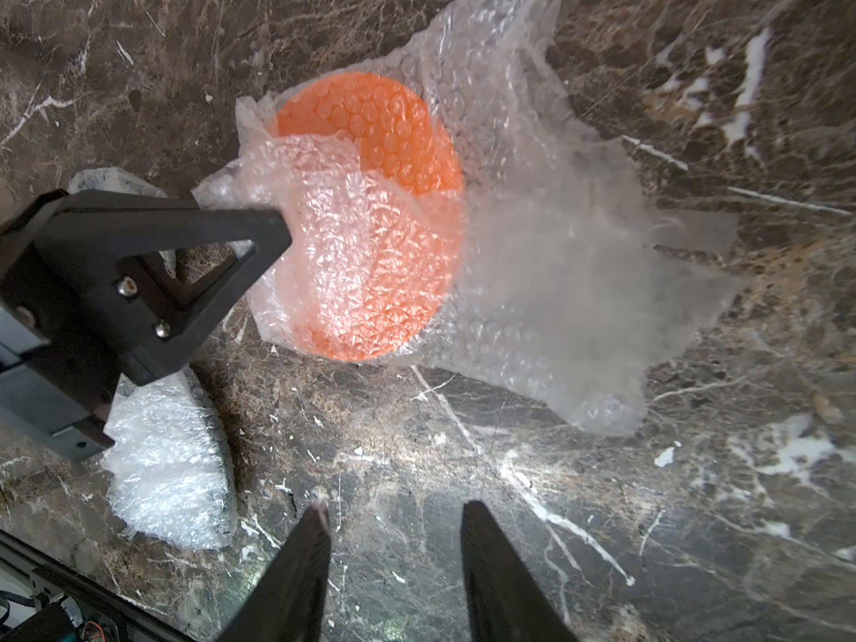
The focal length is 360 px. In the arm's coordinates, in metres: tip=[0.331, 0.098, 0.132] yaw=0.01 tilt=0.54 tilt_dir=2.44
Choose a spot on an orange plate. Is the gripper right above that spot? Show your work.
Orange plate: at (397, 295)
Spot straight below the gripper: (484, 388)
Gap right in the image ~ -0.040 m
Gap up in the image ~ 0.050 m
Image right, in the arm's axes = (cos(yaw), sin(yaw)) = (cos(0.01), sin(0.01)) = (1.000, 0.010)
Image up, in the arm's axes = (-sin(yaw), cos(yaw)) = (-0.010, 1.000)
Move = gap right * image right + gap up * image up = -0.040 * (1.000, 0.010) + 0.050 * (-0.010, 1.000) = (-0.041, 0.050) m
Target = tip + move = (0.331, 0.098) + (-0.041, 0.050) = (0.290, 0.148) m
Length of the move = sqrt((-0.041)**2 + 0.050**2) = 0.065 m
Lined up (within 0.02 m)? 0.065 >= 0.02, so no
